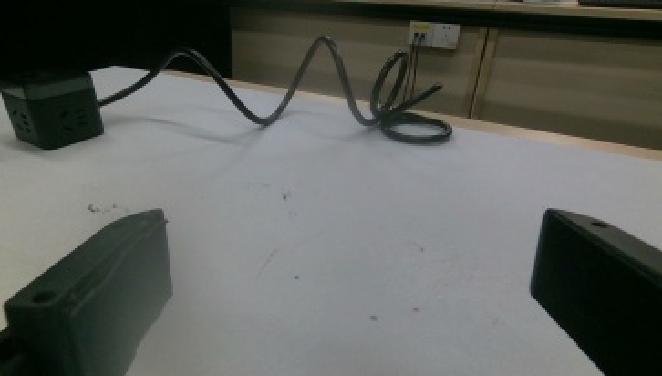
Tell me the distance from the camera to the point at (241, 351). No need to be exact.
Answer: Around 17 centimetres
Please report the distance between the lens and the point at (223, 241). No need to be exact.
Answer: Around 23 centimetres
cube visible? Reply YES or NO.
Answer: YES
